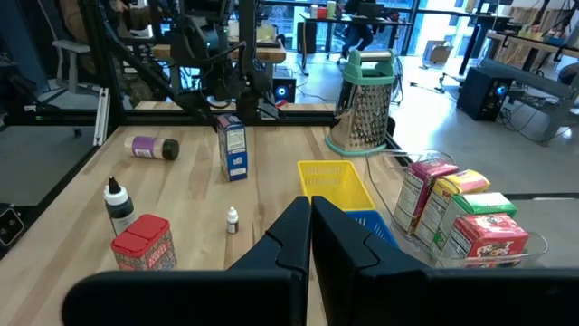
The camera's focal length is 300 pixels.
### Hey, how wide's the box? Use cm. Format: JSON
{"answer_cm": 5.2}

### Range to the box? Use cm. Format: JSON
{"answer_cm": 58.2}

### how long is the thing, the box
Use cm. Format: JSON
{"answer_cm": 13.7}

